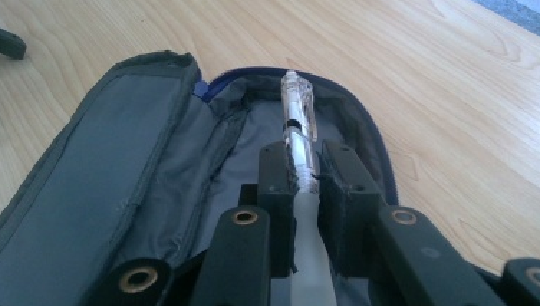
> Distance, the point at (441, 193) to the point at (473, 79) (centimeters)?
~12.2 cm
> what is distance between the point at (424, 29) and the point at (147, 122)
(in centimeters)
Looks like 27.6 cm.
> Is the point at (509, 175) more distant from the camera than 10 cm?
Yes
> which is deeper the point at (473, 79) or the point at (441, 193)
Probably the point at (473, 79).
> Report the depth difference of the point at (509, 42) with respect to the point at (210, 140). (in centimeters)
About 5.3 cm further away.
